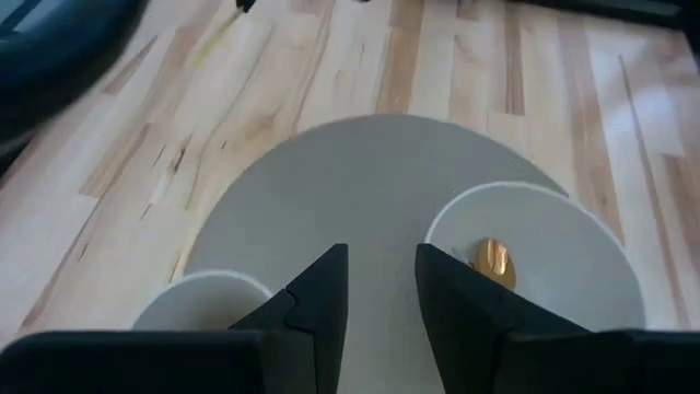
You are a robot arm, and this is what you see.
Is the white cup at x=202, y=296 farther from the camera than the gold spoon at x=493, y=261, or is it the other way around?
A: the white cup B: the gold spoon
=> B
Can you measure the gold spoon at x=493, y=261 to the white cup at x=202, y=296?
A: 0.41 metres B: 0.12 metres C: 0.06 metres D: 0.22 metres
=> D
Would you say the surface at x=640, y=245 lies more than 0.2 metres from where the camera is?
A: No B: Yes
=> B
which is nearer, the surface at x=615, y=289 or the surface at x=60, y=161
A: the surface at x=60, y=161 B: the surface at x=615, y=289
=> B
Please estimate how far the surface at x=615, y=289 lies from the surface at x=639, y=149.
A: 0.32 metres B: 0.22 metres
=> B
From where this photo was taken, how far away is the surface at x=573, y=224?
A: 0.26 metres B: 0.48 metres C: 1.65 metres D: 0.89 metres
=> A
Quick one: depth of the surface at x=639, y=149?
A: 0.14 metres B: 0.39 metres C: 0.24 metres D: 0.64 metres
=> B
